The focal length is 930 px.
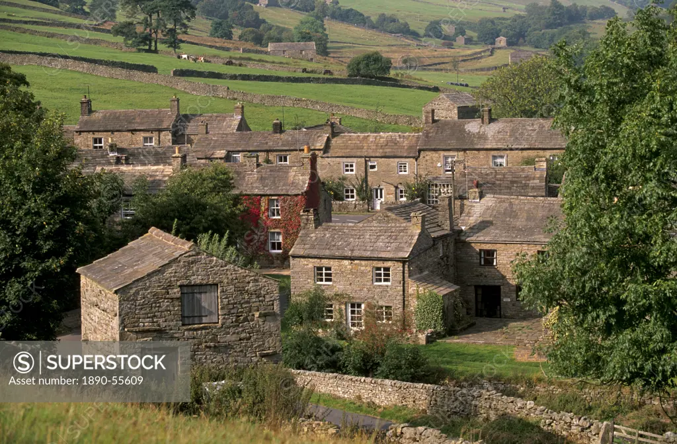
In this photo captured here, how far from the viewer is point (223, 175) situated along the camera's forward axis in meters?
51.0

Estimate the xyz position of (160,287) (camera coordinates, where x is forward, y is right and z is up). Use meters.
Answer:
(24.89, -4.79, -1.76)

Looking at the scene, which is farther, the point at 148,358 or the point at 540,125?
the point at 540,125

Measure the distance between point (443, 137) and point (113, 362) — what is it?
50.9m

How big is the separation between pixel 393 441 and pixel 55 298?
575 inches

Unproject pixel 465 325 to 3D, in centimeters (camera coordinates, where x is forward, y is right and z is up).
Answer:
(4066, 559, -456)

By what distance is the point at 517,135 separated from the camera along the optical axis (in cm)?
7044

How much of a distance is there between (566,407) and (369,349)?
7722 mm

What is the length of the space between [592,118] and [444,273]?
19879 mm

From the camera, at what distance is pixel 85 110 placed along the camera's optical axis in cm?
7888

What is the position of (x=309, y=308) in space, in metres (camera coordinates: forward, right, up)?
(39.66, -1.23, -3.71)

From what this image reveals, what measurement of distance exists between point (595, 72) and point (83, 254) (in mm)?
18155

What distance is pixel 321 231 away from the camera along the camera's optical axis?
42.0 metres

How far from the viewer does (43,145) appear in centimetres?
3297

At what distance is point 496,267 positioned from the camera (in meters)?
44.1

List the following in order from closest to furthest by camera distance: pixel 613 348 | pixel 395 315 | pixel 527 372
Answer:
pixel 613 348, pixel 527 372, pixel 395 315

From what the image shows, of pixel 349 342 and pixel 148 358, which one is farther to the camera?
pixel 349 342

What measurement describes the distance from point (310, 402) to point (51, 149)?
1319cm

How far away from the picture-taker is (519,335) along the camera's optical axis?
38.8 metres

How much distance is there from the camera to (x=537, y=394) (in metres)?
28.9

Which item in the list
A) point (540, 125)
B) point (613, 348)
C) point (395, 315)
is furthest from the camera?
point (540, 125)

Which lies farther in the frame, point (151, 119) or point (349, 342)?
point (151, 119)

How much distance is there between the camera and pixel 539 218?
145 feet
